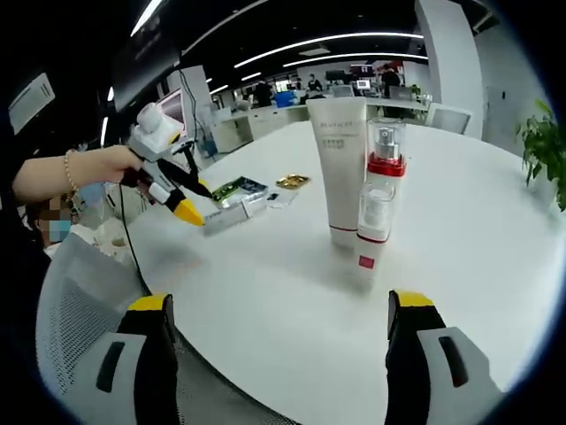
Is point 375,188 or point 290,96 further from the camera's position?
point 290,96

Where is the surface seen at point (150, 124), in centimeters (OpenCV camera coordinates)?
(-18.0, -12.4, 19.4)

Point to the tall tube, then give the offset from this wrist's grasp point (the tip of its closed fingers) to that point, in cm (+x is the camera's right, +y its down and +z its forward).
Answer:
(344, 173), offset (5.6, -9.7, 5.8)

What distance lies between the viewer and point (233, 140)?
11.978 feet

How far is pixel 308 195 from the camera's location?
0.38 meters

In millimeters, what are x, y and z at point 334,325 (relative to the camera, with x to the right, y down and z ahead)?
(57, 116, 164)

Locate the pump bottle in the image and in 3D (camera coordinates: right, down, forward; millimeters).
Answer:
[386, 159], at (97, -49, 147)

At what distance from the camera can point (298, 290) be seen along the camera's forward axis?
0.21 metres

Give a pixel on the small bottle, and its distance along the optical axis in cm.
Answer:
[370,243], 14.4 cm

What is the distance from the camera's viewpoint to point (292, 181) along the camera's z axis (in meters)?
0.44

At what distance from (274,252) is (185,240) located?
0.645ft

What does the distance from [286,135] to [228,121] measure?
10.255 feet

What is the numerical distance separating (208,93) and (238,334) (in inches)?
204.92

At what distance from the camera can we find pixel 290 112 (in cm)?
243.4

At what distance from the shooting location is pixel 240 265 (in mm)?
263

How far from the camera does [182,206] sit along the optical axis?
258 millimetres

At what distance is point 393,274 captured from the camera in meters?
0.19

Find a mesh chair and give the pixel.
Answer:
[84, 301]

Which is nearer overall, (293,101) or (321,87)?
(293,101)

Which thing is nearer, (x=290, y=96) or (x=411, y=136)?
(x=411, y=136)

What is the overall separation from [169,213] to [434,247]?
0.59 metres
